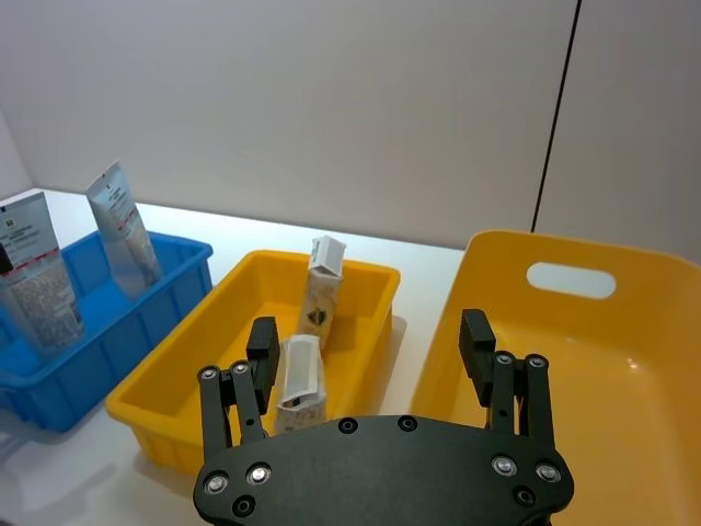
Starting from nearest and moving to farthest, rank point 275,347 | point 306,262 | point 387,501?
point 387,501 → point 275,347 → point 306,262

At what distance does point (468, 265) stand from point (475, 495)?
13.07 inches

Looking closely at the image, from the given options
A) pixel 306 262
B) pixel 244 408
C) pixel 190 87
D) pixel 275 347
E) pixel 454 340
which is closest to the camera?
pixel 244 408

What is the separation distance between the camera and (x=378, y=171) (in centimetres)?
63.1

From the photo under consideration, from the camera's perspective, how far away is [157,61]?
25.45 inches

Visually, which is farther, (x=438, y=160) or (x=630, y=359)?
(x=438, y=160)

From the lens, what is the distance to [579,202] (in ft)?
1.821

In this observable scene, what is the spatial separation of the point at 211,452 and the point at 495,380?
9.6cm

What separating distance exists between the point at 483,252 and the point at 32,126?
850 millimetres

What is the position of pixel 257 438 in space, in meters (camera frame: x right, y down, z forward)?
(-0.029, 0.054, 0.131)

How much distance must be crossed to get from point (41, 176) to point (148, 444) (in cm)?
77.5

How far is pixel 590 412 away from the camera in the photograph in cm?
39.6

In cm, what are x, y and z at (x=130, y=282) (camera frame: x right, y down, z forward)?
(-25.1, 2.2, 48.5)

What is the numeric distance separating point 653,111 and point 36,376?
2.154 feet

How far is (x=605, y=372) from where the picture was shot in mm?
436

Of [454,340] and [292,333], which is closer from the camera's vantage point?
[454,340]

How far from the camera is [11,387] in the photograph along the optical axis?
13.33 inches

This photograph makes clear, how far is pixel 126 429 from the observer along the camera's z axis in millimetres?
385

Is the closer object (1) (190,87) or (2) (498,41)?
(2) (498,41)

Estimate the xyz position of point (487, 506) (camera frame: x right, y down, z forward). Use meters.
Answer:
(0.032, 0.057, 0.100)

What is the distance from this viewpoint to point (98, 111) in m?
0.731

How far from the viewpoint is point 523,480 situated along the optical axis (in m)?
0.104

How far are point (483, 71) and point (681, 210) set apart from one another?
0.293 m
